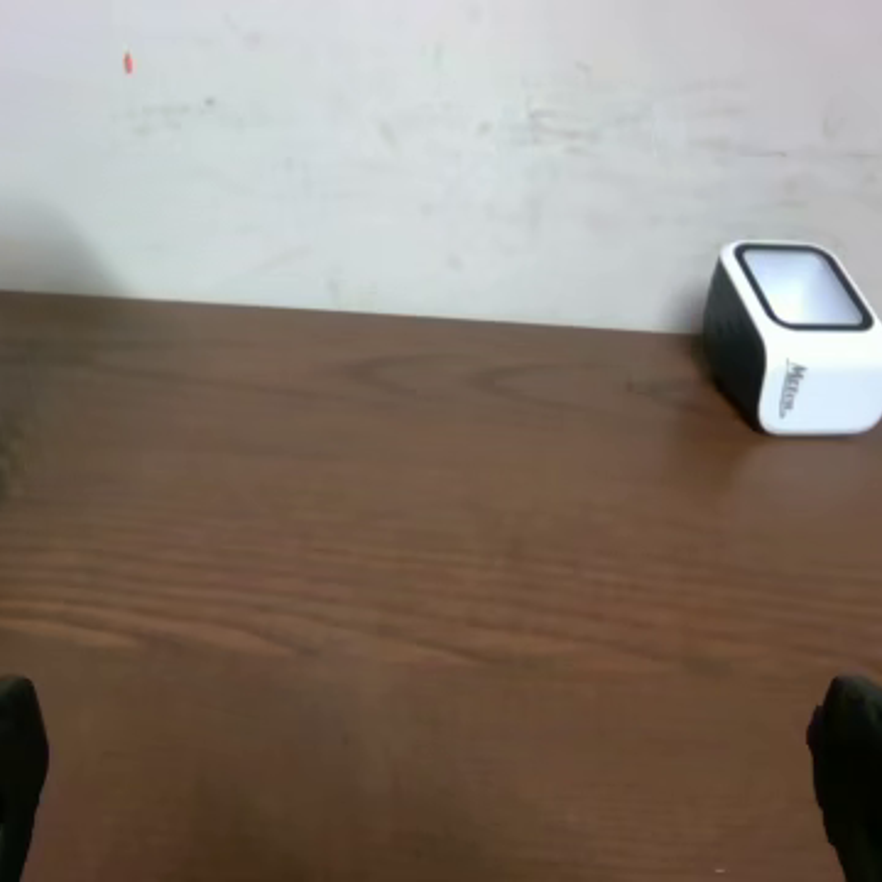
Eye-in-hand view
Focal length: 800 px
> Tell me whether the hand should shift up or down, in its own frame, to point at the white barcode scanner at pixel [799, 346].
down
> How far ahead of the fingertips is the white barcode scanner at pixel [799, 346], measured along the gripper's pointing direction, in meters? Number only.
0.377
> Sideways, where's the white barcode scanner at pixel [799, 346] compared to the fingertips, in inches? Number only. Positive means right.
+8.8
